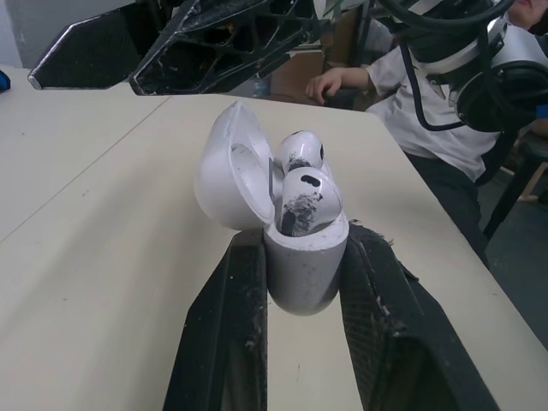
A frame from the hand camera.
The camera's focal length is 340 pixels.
The image puts pixel (165, 318) at a depth of 21 centimetres.
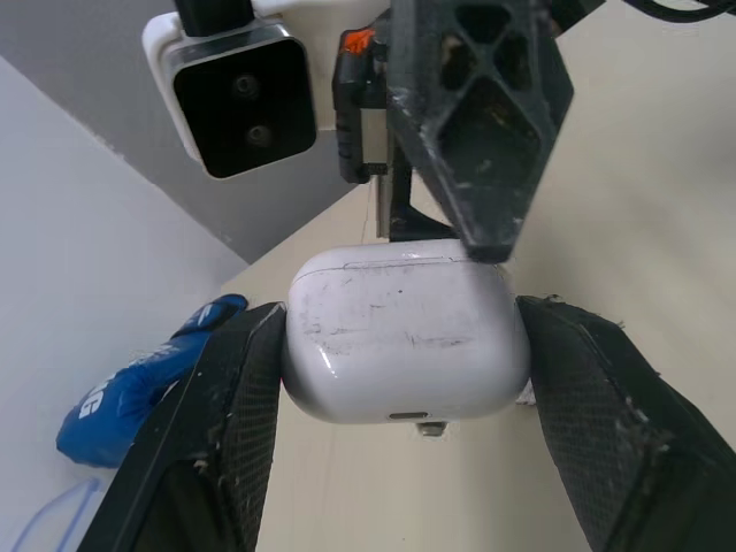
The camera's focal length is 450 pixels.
The image puts pixel (45, 89) at a depth of 72 centimetres.
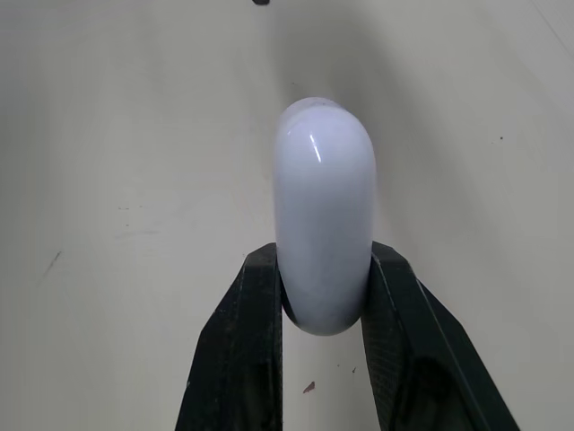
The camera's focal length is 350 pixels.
The image puts pixel (390, 29) at a depth of 24 centimetres.
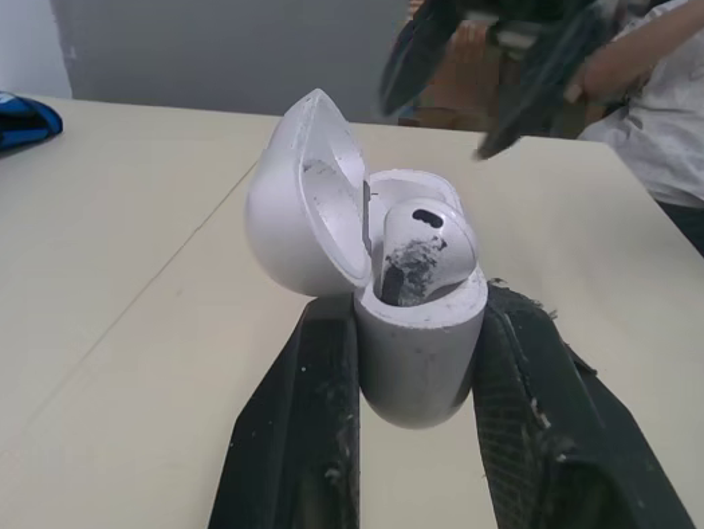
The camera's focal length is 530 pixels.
The image puts pixel (408, 254) at a depth of 8 centimetres.
